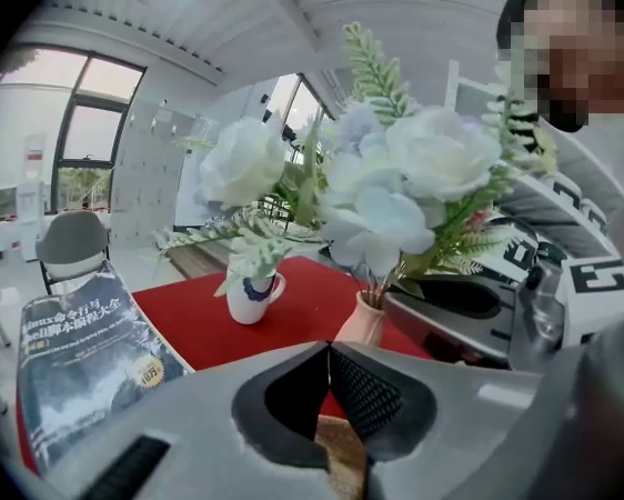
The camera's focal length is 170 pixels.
Operator: How far does the red table at (195, 323) lie from the point of view of this shot? Round it.
Robot: In camera coordinates, the red table at (195, 323) has a depth of 23 cm.
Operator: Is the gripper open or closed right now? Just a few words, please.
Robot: Closed, or very nearly so
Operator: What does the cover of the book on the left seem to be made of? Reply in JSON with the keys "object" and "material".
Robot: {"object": "book cover", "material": "paper or card"}
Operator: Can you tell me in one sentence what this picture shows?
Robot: A wide-angle view over a gripper shows a red tabletop with a vase of pale flowers, a white mug and a dark blue book with Chinese writing, in a bright room with a chair and windows behind.
Operator: Would you say the white mug at (251, 296) lies more than 10 cm from where the camera is?
Robot: yes
